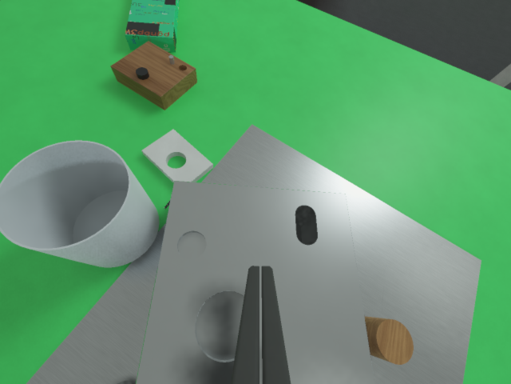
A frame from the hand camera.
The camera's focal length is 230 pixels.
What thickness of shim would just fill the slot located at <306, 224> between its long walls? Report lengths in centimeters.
2.2 centimetres
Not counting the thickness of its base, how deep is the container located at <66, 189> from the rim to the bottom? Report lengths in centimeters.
9.3 centimetres
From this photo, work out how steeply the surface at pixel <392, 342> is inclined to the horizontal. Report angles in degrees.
0 degrees
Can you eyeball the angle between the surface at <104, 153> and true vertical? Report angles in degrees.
0 degrees
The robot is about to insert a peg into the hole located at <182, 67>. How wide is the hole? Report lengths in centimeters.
1.2 centimetres
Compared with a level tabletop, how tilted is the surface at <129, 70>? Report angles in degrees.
0 degrees
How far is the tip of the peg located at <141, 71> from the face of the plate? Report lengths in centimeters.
0.7 centimetres
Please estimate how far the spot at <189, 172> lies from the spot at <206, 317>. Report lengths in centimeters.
16.6 centimetres
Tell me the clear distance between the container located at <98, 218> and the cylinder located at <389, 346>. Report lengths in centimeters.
22.6 centimetres
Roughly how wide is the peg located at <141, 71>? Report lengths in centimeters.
1.6 centimetres
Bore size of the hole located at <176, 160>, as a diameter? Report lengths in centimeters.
2.5 centimetres
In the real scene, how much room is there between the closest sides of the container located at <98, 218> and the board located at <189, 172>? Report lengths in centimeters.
3.4 centimetres
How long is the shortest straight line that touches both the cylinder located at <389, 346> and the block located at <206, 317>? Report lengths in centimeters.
0.5 centimetres
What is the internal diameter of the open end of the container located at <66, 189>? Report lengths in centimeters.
8.7 centimetres
